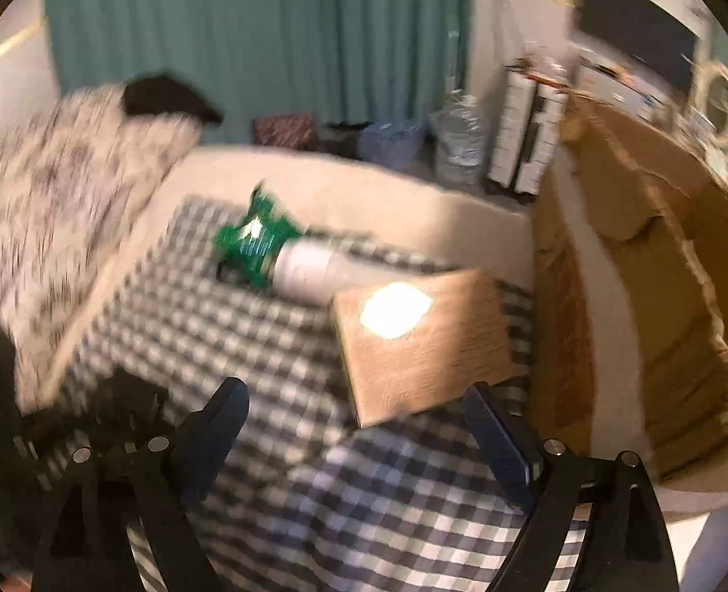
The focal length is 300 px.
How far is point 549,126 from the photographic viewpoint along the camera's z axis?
98.4 cm

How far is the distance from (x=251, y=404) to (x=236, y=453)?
3.5cm

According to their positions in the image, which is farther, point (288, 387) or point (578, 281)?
point (288, 387)

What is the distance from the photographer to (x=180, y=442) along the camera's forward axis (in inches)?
2.54

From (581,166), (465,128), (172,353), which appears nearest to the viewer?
(581,166)

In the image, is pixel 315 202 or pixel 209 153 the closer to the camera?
pixel 315 202

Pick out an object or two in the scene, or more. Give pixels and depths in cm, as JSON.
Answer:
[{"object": "tilted box", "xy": [422, 343], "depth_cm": 16.5}]

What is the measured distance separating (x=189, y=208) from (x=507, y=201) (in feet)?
4.765

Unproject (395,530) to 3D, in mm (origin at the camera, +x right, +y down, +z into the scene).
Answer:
(19, 132, 134)

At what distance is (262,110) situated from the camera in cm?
139.0

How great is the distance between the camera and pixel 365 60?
149.1 centimetres

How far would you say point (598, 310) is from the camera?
9.5 cm

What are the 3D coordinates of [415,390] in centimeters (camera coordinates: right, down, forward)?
(2.9, 5.2, 16.1)

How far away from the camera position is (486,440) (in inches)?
3.39

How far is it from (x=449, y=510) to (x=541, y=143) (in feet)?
4.689

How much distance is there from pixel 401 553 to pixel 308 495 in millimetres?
65

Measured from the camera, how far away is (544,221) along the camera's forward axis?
19.2cm

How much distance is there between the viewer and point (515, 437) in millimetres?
73
